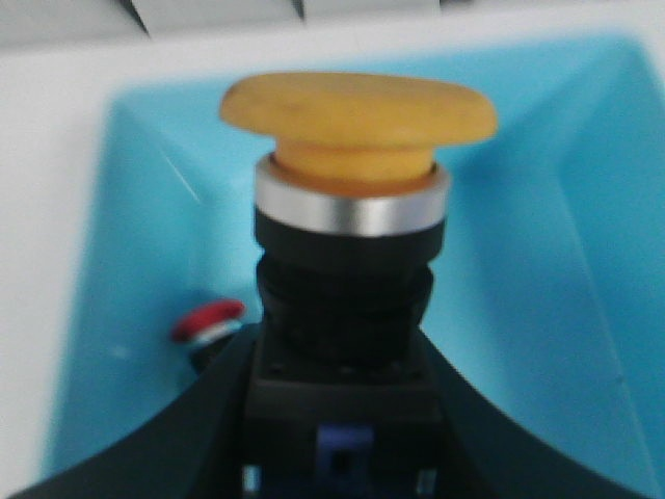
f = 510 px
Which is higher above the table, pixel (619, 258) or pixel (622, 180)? Pixel (622, 180)
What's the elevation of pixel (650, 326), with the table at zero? 44 millimetres
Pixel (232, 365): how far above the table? 190 millimetres
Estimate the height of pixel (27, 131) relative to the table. 0 millimetres
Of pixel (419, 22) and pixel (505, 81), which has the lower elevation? Pixel (419, 22)
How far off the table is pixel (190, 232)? 31 millimetres
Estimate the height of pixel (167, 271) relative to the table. 49 millimetres
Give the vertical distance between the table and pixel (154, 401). 49 millimetres
